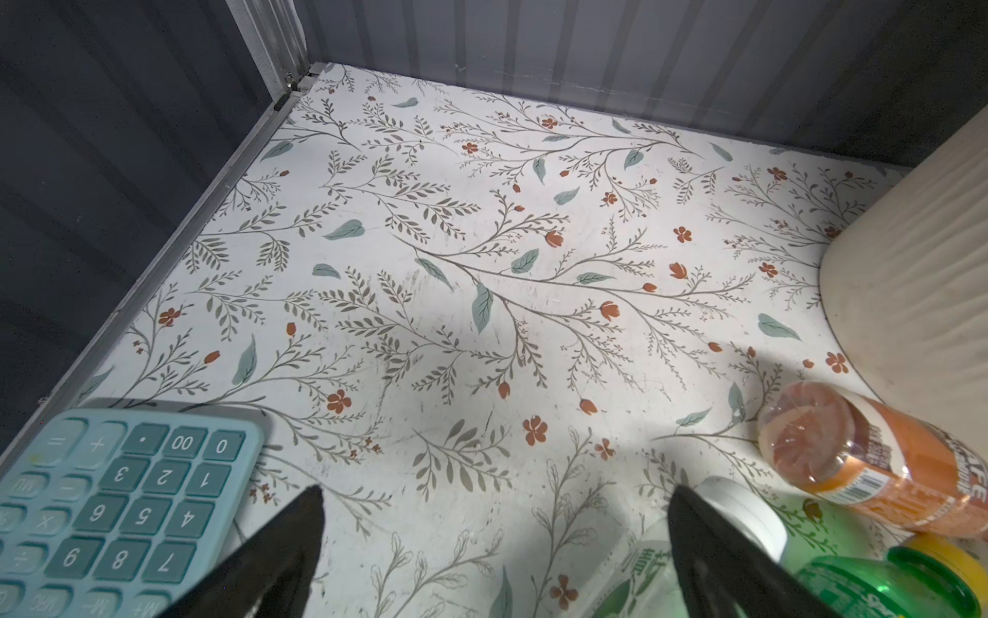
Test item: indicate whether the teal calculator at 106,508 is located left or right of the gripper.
Going by the photo, left.
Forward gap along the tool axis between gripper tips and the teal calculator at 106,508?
Still 5.4cm.
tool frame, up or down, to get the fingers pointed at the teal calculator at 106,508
It's down in the gripper's frame.
